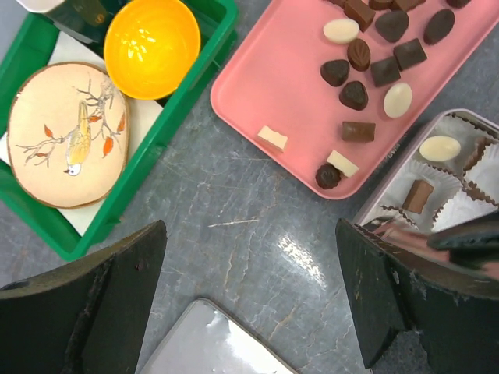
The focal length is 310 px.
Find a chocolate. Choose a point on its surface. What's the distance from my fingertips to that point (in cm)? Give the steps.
Where the fingertips would meet: pixel (250, 226), depth ≈ 14.9 cm
Chocolate: pixel (357, 51), depth ≈ 34.7 cm
Ahead = object depth - fingertip depth = 34.7 - 14.9 = 19.8 cm
Right of the fingertips ≈ 12.0 cm
Down from the fingertips ≈ -17.6 cm
Distance = √(ahead² + right² + down²) = √(19.8² + 12.0² + (-17.6)²) = 29.1 cm
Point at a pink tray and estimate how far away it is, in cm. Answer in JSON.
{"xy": [270, 85], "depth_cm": 37.9}
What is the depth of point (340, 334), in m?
0.367
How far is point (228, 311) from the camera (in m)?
0.398
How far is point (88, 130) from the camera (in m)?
0.416
